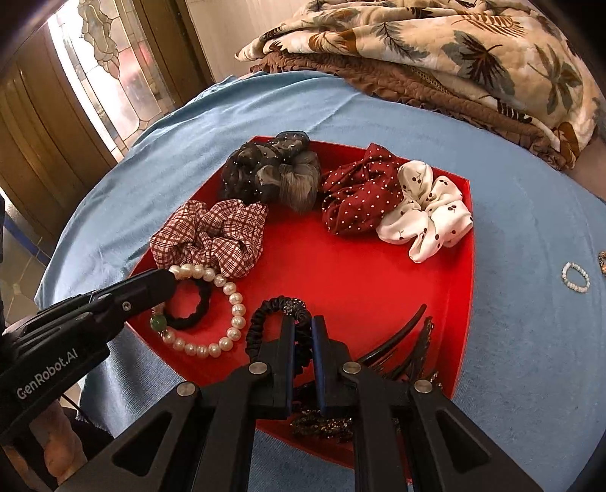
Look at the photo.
Operator: The spot at pixel [361, 112] to the red tray located at [378, 287], how far?
Robot: 0.320m
Operator: What is the depth value of the glossy white cherry-print scrunchie located at [428, 211]?
Robot: 0.153m
Operator: Looking at this photo, what's the depth of the spot at pixel [138, 233]?
Robot: 0.232m
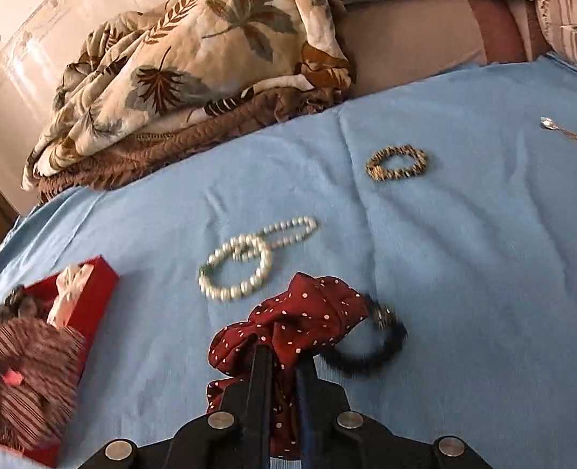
Operator: The spot at pixel [117, 63] to the dark red dotted scrunchie located at [294, 322], how far?
Robot: 0.664m
Operator: What is the depth value of the spot at pixel [492, 391]?
Robot: 0.133m
Operator: Looking at this photo, what's the depth of the dark red dotted scrunchie located at [294, 322]?
Robot: 0.117m
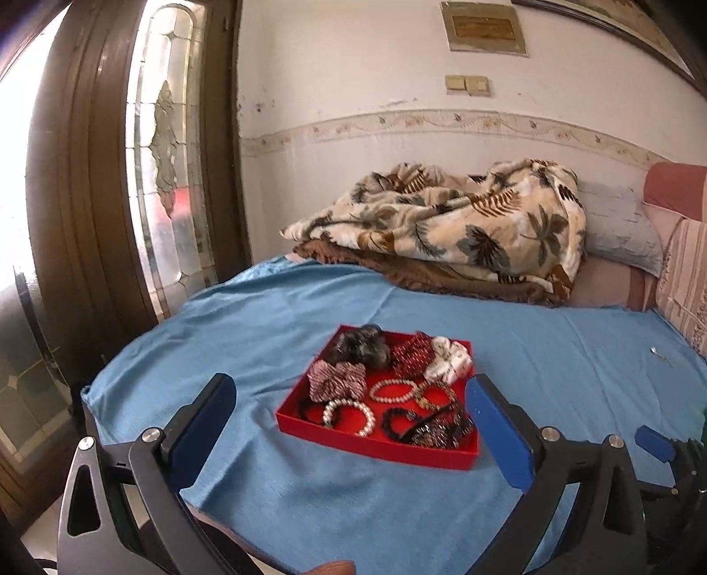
Operator: The blue bedspread located at [265, 327] to the spot at pixel [266, 415], how far?
Robot: 0.253m
Operator: What is the depth value of the red tray located at [376, 447]?
Robot: 0.263m
Operator: Looking at this photo, what's the depth of the blue bedspread located at [265, 327]?
Robot: 0.551m
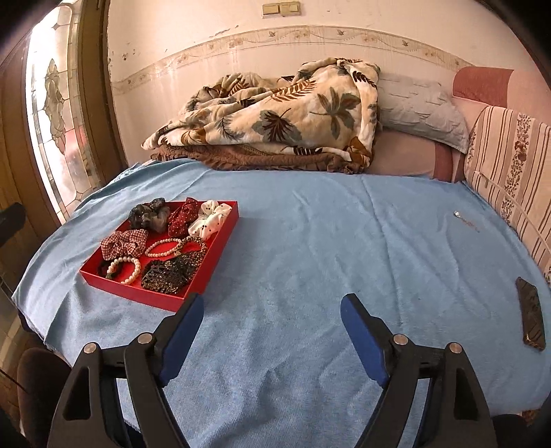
Operator: The spot at pixel [163, 157] to the spot at pixel [401, 287], how far?
Robot: 0.925m
Operator: What is the depth value of the spot at pixel [168, 247]?
Robot: 0.348m
Operator: Looking at this photo, what's the depth of the spot at pixel [276, 246]?
Robot: 0.343m
